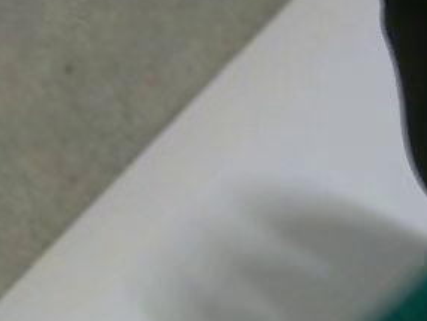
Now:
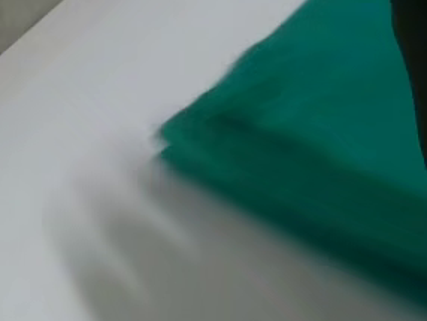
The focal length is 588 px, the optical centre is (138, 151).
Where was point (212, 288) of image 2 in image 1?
out of view
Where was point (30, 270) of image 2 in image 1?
out of view
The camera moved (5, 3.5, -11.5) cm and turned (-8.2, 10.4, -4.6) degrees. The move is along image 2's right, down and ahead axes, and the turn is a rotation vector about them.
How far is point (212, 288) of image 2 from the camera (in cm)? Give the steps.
In image 1: out of view, so can't triangulate
Depth by eye ≈ 19.1 cm
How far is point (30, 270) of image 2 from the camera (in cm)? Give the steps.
In image 1: out of view, so can't triangulate
Depth by eye ≈ 26.9 cm
